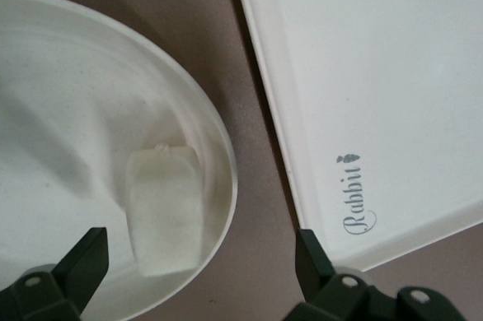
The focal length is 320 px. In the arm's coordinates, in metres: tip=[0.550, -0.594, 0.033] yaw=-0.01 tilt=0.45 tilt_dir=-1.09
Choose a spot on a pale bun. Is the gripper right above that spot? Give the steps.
Pale bun: at (166, 210)
Going straight down, the gripper lands at: (201, 245)
Gap right in the image: about -0.016 m
Gap up in the image: about 0.023 m
Image right, in the arm's axes = (cos(yaw), sin(yaw)) = (cos(-0.01), sin(-0.01)) = (1.000, -0.010)
Image up, in the arm's axes = (-sin(yaw), cos(yaw)) = (0.010, 1.000)
Move = gap right * image right + gap up * image up = -0.016 * (1.000, -0.010) + 0.023 * (0.010, 1.000) = (-0.016, 0.023) m
New position = tip + move = (0.550, -0.594) + (-0.016, 0.023) = (0.534, -0.571) m
Distance to move = sqrt((-0.016)^2 + 0.023^2) = 0.028 m
Lined up (within 0.02 m)? 0.028 >= 0.02, so no
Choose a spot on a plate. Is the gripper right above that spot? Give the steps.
Plate: at (53, 107)
Going straight down, the gripper lands at: (201, 245)
Gap right in the image: about -0.063 m
Gap up in the image: about 0.069 m
Image right, in the arm's axes = (cos(yaw), sin(yaw)) = (cos(-0.01), sin(-0.01)) = (1.000, -0.010)
Image up, in the arm's axes = (-sin(yaw), cos(yaw)) = (0.010, 1.000)
Move = gap right * image right + gap up * image up = -0.063 * (1.000, -0.010) + 0.069 * (0.010, 1.000) = (-0.062, 0.070) m
New position = tip + move = (0.550, -0.594) + (-0.062, 0.070) = (0.488, -0.524) m
Distance to move = sqrt((-0.062)^2 + 0.070^2) = 0.094 m
Lined up (within 0.02 m)? 0.094 >= 0.02, so no
